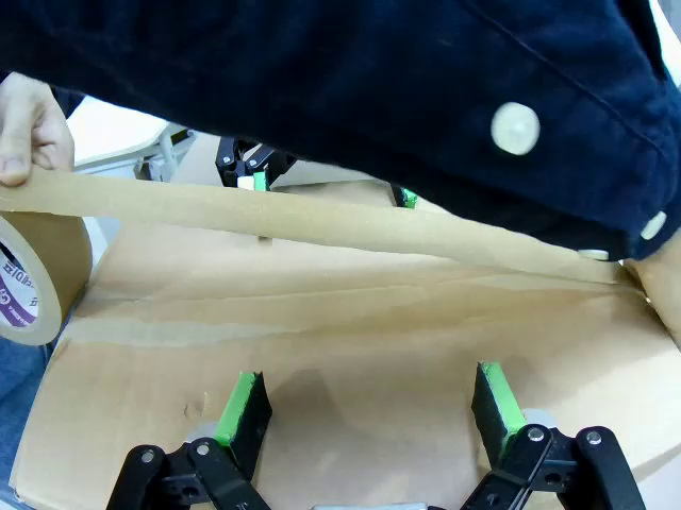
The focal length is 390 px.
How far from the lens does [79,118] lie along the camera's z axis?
0.975 meters

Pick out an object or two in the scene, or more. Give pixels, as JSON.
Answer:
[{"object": "roll", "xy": [27, 282]}]

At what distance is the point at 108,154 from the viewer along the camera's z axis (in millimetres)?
699

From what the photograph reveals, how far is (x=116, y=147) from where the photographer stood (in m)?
0.715

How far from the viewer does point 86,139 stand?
0.783 metres
